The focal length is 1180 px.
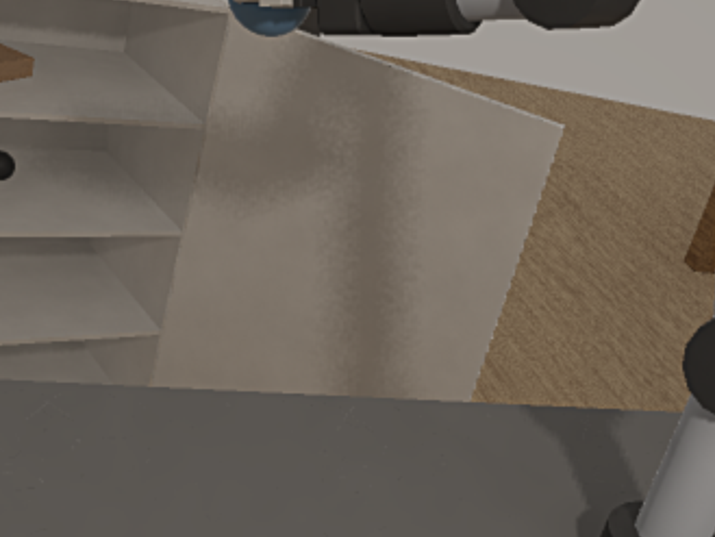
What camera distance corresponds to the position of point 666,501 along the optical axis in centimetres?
66.9

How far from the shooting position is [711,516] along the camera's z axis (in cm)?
66.4

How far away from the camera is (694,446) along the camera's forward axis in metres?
0.651

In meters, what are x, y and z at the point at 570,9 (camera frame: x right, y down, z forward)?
(0.119, -0.144, 0.653)

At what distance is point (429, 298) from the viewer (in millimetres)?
1539

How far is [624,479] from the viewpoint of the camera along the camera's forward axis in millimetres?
813

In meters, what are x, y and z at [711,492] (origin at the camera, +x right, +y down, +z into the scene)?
(0.202, 0.128, 0.655)

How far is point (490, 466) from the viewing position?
784 mm

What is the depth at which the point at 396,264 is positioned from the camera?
5.045 feet

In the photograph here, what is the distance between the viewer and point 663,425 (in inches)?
35.57

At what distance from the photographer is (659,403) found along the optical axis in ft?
8.519
